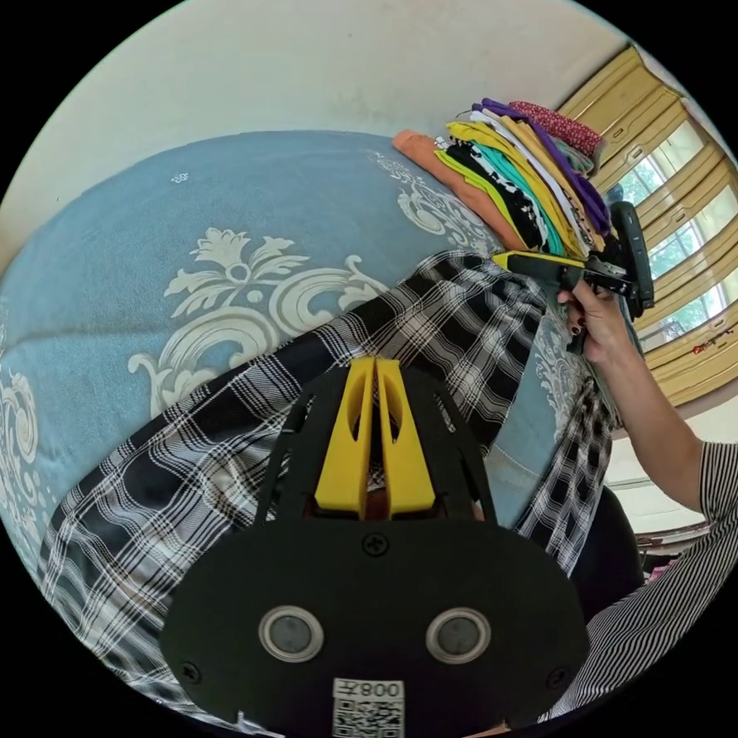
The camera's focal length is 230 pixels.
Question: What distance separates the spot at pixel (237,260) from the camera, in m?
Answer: 0.20 m.

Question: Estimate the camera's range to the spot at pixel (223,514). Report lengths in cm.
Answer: 14 cm.

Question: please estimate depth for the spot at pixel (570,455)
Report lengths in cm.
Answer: 29 cm.

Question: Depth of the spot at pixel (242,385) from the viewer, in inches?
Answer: 7 in.

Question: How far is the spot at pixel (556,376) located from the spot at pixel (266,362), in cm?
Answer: 48 cm.

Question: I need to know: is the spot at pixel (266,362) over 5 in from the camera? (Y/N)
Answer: Y.

